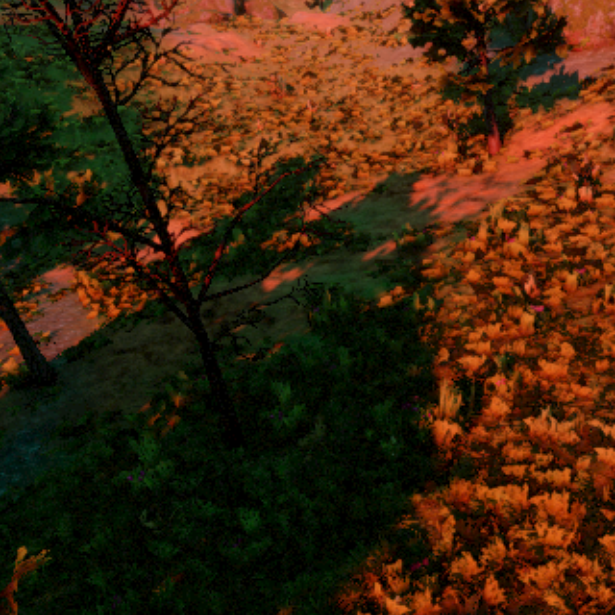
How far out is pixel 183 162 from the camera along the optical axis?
16.9 m

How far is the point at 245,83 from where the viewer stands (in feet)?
65.5

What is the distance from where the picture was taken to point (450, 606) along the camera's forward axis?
4.18 meters

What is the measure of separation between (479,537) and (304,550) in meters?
1.42

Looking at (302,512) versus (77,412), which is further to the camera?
(77,412)

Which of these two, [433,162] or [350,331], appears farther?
[433,162]

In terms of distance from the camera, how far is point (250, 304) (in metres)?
9.74

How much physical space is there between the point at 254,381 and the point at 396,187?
7720mm

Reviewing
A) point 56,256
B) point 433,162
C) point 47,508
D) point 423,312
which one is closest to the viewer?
point 47,508

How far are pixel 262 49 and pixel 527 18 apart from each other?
9.21 m

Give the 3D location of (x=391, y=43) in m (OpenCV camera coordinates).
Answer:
(2.74, -8.28, 19.95)

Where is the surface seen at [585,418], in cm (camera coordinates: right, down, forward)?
(263, 104, 549)

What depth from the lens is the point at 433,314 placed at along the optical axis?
7573mm

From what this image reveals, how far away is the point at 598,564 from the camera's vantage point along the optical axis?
4043mm

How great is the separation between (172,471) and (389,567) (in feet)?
7.87

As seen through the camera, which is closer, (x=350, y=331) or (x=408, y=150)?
(x=350, y=331)

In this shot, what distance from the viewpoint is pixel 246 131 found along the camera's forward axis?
1750 centimetres

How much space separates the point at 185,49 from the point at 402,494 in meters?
19.3

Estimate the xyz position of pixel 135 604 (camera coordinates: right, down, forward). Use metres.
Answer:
(-1.31, 2.31, 4.77)

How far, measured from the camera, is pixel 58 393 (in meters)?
8.60

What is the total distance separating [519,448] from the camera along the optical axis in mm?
5291

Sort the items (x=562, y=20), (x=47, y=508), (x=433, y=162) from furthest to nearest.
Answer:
(x=433, y=162)
(x=562, y=20)
(x=47, y=508)

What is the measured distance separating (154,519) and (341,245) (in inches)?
272
